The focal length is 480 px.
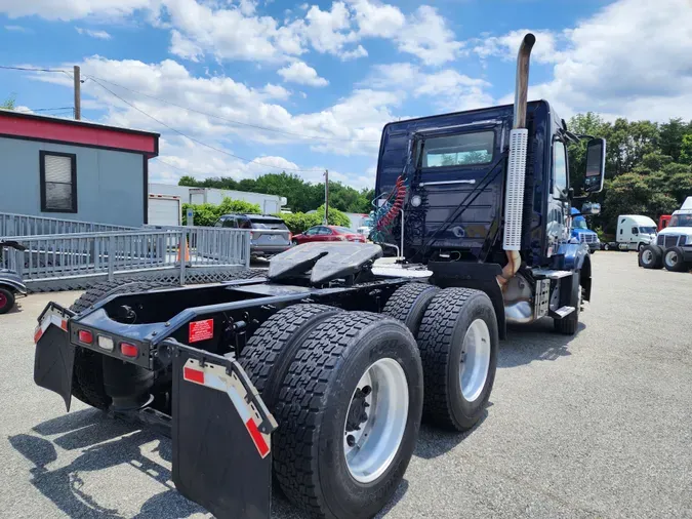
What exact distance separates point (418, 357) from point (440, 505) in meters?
0.79

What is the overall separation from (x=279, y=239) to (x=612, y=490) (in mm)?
13194

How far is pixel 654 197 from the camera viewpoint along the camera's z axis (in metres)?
36.5

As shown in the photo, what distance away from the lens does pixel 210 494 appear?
2.02 meters

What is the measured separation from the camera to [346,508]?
7.34 ft

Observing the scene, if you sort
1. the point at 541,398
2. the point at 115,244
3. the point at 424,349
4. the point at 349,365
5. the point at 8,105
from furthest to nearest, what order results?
the point at 8,105 > the point at 115,244 > the point at 541,398 > the point at 424,349 > the point at 349,365

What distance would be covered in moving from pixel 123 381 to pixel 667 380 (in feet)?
16.8

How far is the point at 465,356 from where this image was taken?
383 centimetres

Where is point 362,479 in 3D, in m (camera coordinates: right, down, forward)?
(0.08, 1.10, 2.42)

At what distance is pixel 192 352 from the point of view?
207 cm

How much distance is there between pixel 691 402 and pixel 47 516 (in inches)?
196

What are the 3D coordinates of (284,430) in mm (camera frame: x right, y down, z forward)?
(-272, 755, 2141)

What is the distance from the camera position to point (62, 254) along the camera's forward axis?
906 cm

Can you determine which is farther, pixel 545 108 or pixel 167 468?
pixel 545 108

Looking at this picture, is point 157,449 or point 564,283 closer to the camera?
point 157,449

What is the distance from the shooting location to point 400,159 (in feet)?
21.9

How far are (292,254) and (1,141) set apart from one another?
1077 cm

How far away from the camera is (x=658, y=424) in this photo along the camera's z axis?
150 inches

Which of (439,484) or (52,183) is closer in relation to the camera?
(439,484)

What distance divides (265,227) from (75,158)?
593cm

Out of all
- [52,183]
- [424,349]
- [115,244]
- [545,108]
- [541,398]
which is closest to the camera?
[424,349]

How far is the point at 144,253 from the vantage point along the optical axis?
10.5 m

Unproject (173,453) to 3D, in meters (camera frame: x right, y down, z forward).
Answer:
(-0.75, 0.85, 2.12)
